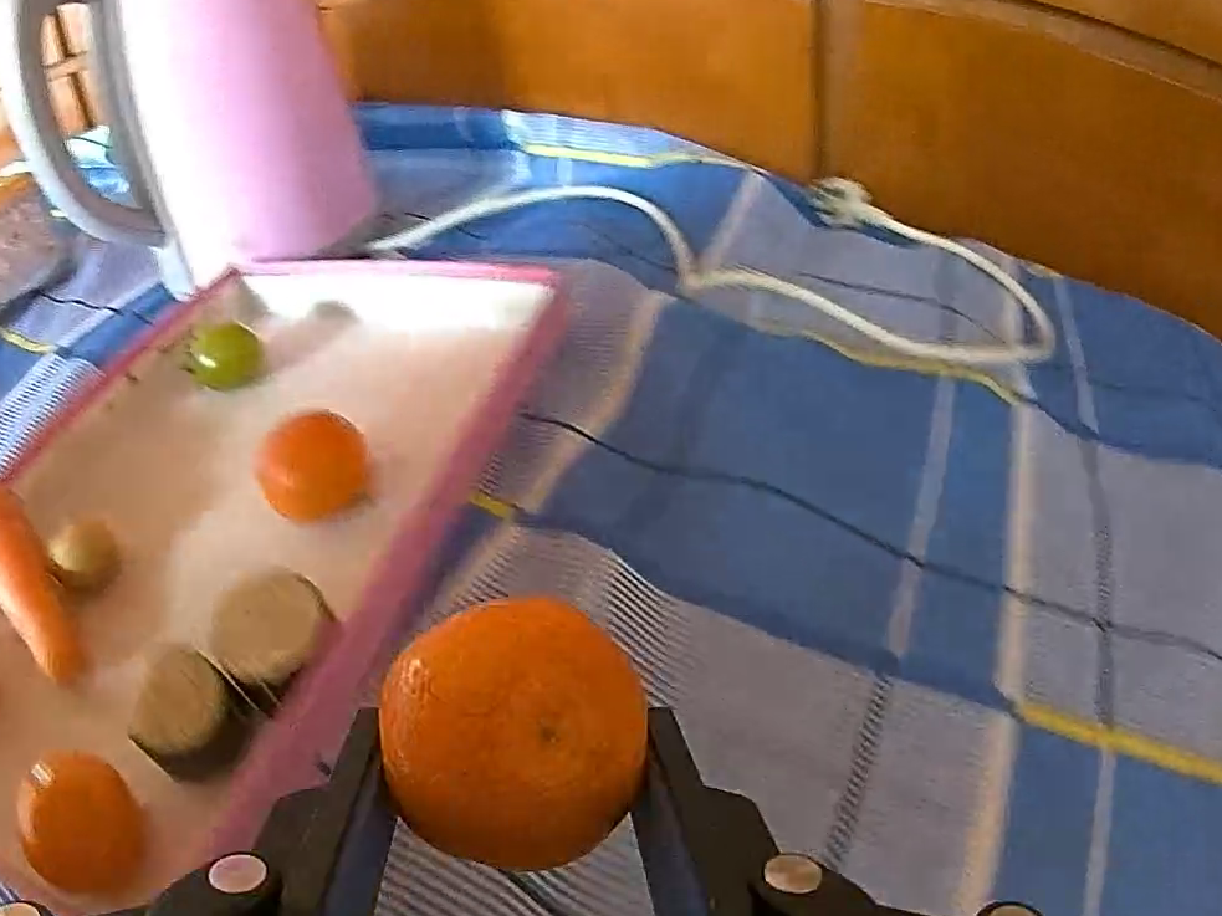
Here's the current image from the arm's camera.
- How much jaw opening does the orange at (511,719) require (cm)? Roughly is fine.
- 4 centimetres.
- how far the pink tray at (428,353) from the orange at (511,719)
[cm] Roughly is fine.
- 25 centimetres.
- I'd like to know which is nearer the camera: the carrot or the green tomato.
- The carrot.
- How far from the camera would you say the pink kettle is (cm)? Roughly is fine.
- 31 centimetres.
